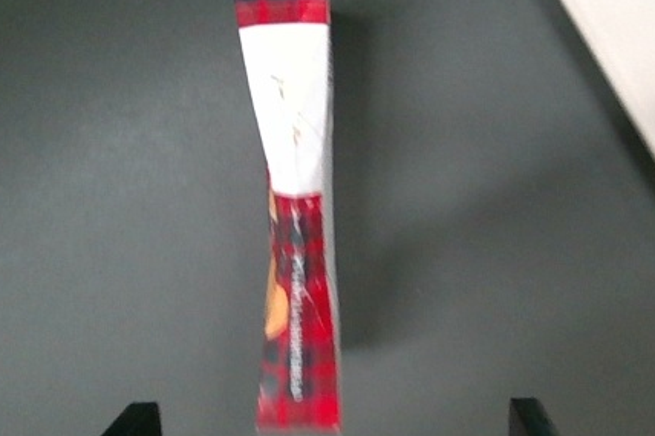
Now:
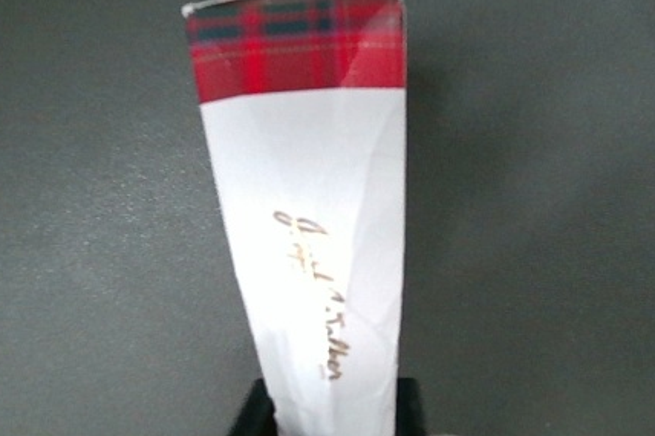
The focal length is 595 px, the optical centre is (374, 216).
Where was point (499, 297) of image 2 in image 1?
[403, 156]
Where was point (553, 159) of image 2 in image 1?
[436, 74]
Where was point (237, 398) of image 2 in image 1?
[246, 212]
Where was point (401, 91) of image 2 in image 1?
[326, 25]
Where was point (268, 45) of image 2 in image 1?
[269, 4]
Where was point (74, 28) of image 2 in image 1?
out of view
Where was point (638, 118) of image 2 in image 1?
[488, 50]
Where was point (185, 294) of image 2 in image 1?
[216, 149]
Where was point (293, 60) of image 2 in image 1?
[279, 10]
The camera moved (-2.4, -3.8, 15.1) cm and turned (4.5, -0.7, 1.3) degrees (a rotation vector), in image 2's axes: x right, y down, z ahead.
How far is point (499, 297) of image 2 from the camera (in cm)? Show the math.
Same point in image 1: (403, 156)
Lens distortion: small
With the camera's turn undone = (403, 156) rotated by (-4.5, 0.7, -1.3) degrees = (409, 202)
Disparity in y = 202 - 297 = -95 px
Pixels from centre = 202 - 216 = -14 px
Depth = (focal length · move down - pixels from centre · move ahead) / disparity = (595 · (-3.8) - (-14) · 15.1) / (-95) = (-2261 - (-211.4)) / (-95) = -2049.6 / (-95) = 21.6 cm
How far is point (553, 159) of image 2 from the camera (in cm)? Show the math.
Same point in image 1: (436, 74)
Lens distortion: small
With the camera's turn undone = (436, 74) rotated by (-4.5, 0.7, -1.3) degrees = (440, 121)
Disparity in x = 440 - 553 = -113 px
Pixels from centre = 440 - 374 = 66 px
Depth = (focal length · move right - pixels from centre · move ahead) / disparity = (595 · (-2.4) - 66 · 15.1) / (-113) = (-1428 - 996.6) / (-113) = -2424.6 / (-113) = 21.5 cm
